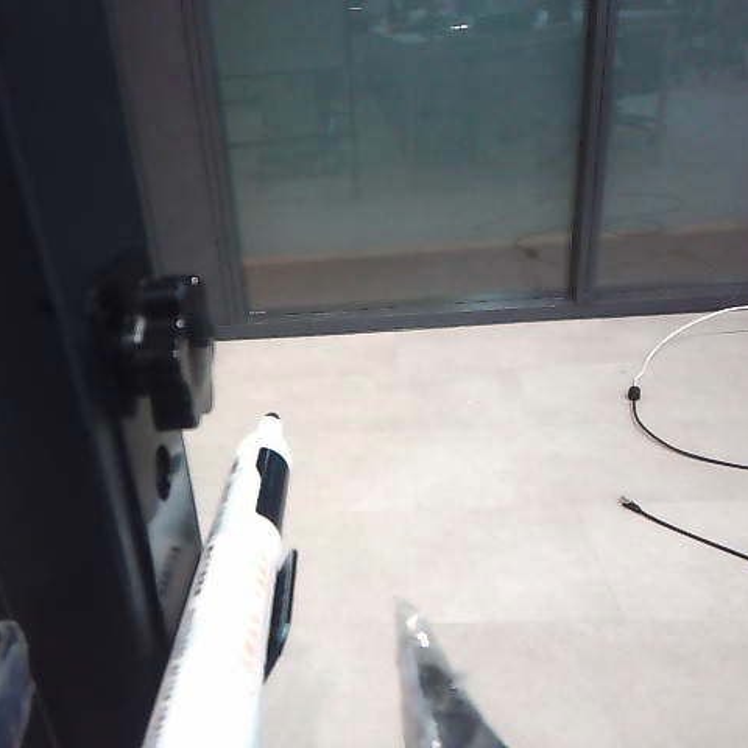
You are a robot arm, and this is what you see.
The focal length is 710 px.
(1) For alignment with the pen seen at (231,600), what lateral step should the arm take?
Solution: 0.1cm right
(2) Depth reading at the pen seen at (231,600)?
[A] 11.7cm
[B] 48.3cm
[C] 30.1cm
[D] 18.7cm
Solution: A
